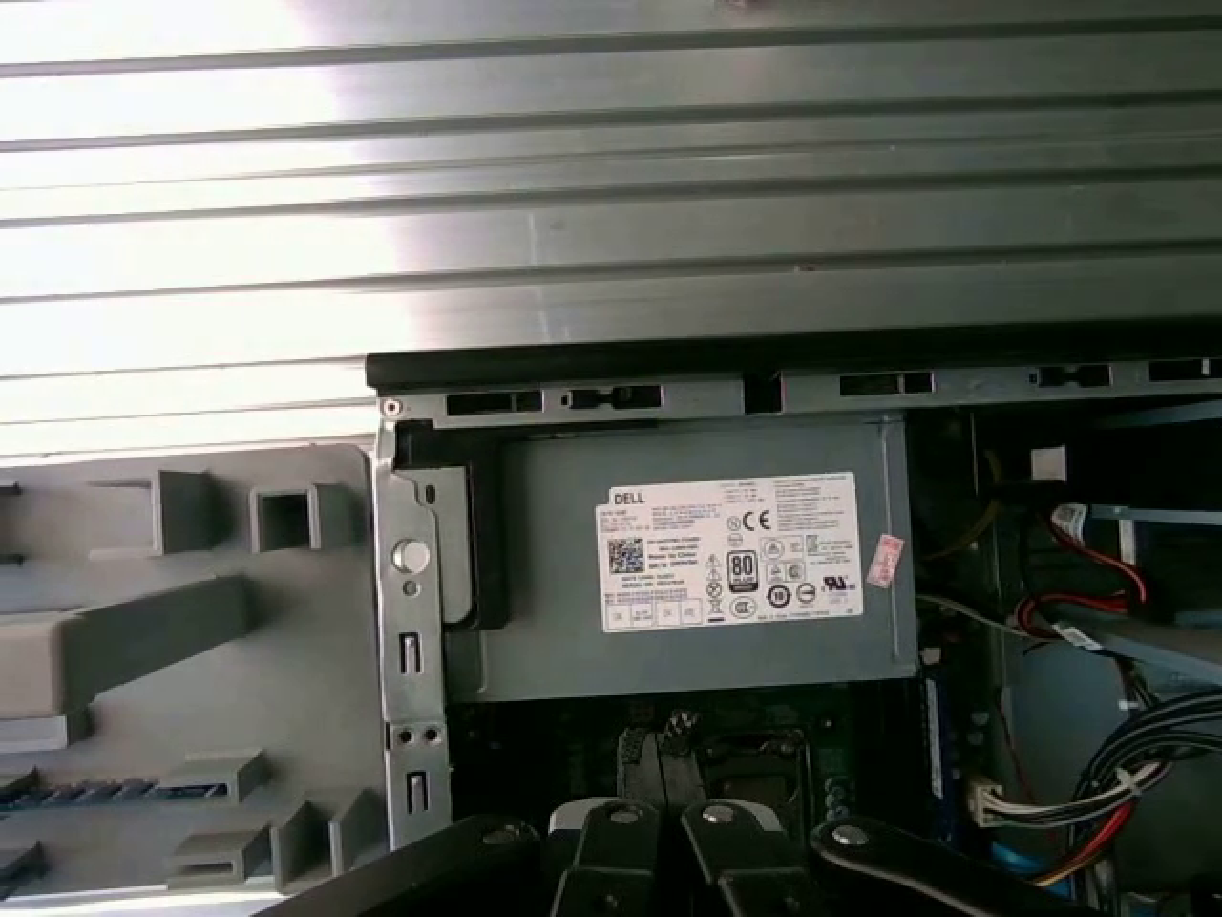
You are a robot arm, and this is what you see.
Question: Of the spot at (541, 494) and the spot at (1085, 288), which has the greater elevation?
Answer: the spot at (541, 494)

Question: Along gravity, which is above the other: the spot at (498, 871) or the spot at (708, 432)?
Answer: the spot at (498, 871)

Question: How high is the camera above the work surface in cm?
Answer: about 37.6 cm

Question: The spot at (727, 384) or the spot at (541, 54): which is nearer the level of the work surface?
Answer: the spot at (541, 54)

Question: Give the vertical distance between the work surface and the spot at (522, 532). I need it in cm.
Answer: about 15.4 cm

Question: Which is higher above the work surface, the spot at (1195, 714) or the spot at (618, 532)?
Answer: the spot at (618, 532)

